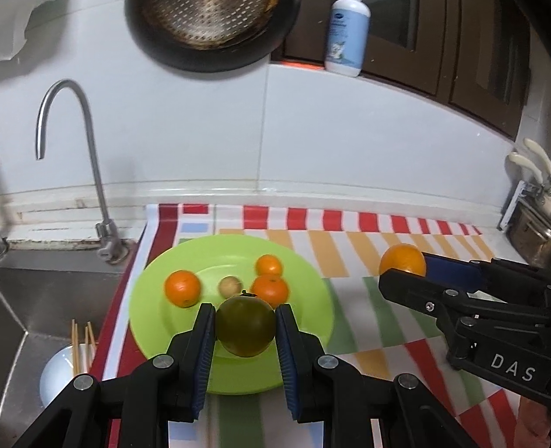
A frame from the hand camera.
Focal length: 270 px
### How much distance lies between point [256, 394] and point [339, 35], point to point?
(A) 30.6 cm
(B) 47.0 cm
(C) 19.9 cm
B

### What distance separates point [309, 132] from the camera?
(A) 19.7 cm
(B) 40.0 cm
B

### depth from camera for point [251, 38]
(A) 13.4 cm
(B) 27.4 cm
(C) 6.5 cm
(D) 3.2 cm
B

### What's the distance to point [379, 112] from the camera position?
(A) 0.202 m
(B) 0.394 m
B

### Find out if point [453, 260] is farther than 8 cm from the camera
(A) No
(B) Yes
B

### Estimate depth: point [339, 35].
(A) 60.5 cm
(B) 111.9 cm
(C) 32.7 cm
C

